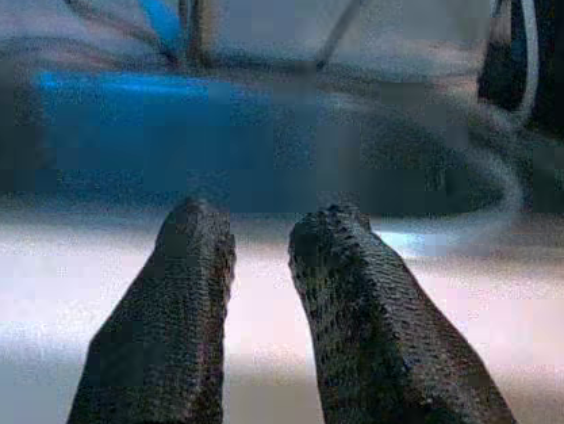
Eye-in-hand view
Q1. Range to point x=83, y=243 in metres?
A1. 0.19 meters

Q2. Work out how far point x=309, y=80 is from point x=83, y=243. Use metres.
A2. 0.45 meters

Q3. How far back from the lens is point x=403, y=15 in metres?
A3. 0.62 meters

